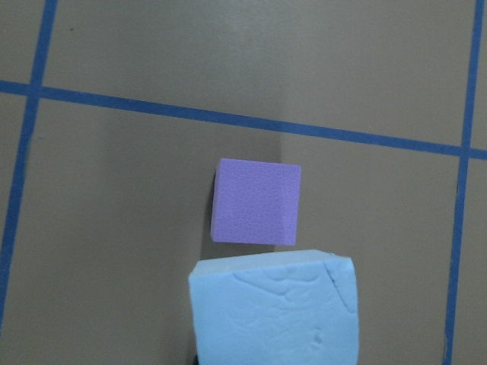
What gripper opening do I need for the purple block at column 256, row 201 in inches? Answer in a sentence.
The real width of the purple block at column 256, row 201 is roughly 2.5 inches.

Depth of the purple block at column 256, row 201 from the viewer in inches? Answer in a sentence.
From where the picture was taken, the purple block at column 256, row 201 is about 10.2 inches away.

